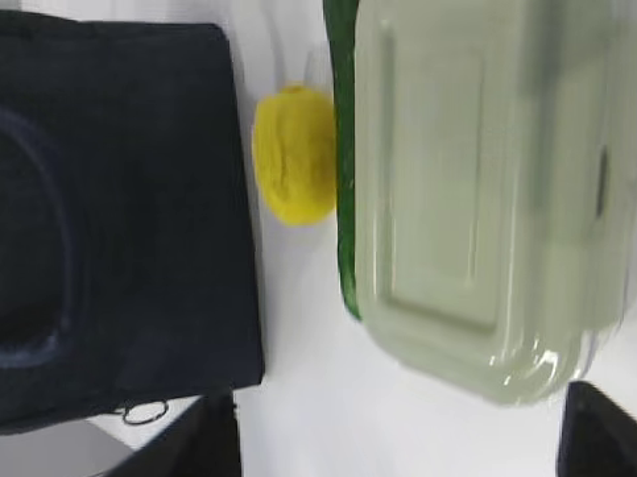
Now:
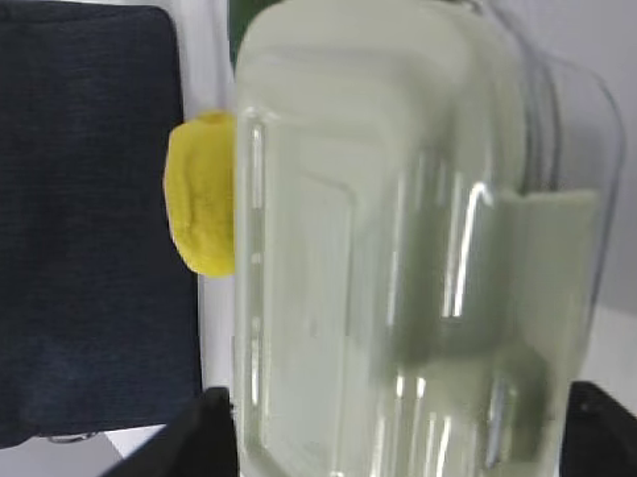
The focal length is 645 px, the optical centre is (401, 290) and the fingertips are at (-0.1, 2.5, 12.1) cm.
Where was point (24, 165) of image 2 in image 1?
[120, 156]
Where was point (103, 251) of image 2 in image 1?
[184, 228]
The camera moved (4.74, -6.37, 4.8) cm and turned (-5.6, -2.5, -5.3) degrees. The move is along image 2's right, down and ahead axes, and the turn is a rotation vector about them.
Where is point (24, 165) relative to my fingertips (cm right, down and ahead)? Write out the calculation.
Same point in image 1: (120, 156)
Lens distortion: small
Without the rotation = (120, 156) rotated by (5.6, 2.5, 5.3) degrees = (162, 67)
Disparity in x = 162 - 24 = 138 px
Pixels from centre = 162 - 401 = -239 px
Depth = (focal length × move right - pixels from centre × move ahead) / disparity = (645 × 4.74 - (-239) × 4.8) / 138 = (3057.3 - (-1147.2)) / 138 = 4204.5 / 138 = 30.5 cm
Right of the camera ≈ -17.6 cm
Down from the camera ≈ -5.9 cm
Offset = (right, down, depth) - fingertips = (-17.6, -5.9, 30.5) - (-0.1, 2.5, 12.1) = (-17.5, -8.4, 18.4) cm
Between the fingers? no
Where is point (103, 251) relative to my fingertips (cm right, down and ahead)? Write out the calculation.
Same point in image 1: (184, 228)
Lens distortion: small
Without the rotation = (184, 228) rotated by (5.6, 2.5, 5.3) degrees = (221, 146)
Disparity in x = 221 - 103 = 118 px
Pixels from centre = 221 - 401 = -180 px
Depth = (focal length × move right - pixels from centre × move ahead) / disparity = (645 × 4.74 - (-180) × 4.8) / 118 = (3057.3 - (-864)) / 118 = 3921.3 / 118 = 33.2 cm
Right of the camera = (x - centre x) × depth / focal length = (103 - 401) × 33.2 / 645 = -15.3 cm
Down from the camera = (y - centre y) × depth / focal length = (251 - 290) × 33.2 / 645 = -2.0 cm
Offset = (right, down, depth) - fingertips = (-15.3, -2.0, 33.2) - (-0.1, 2.5, 12.1) = (-15.2, -4.5, 21.1) cm
Between the fingers? no
